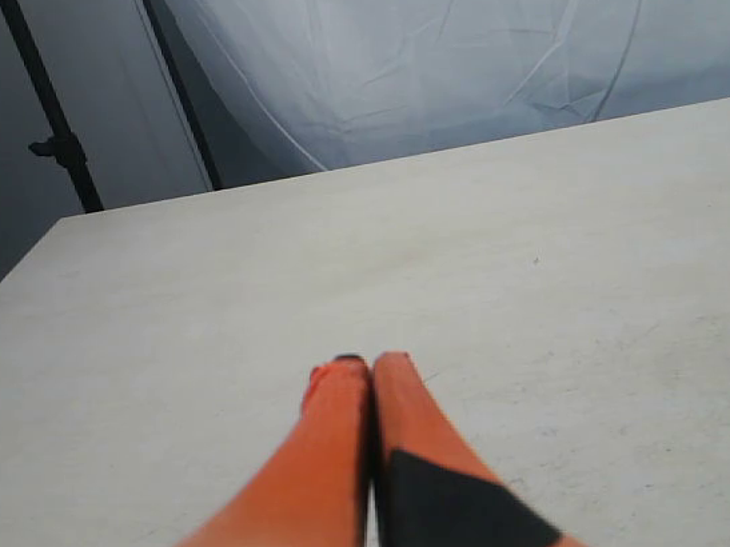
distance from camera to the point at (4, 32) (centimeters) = 95.5
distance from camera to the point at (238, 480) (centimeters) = 37.9
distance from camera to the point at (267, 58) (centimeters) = 75.2
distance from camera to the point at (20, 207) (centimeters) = 114.0
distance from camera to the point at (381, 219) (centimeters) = 61.1
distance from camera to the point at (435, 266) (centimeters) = 52.3
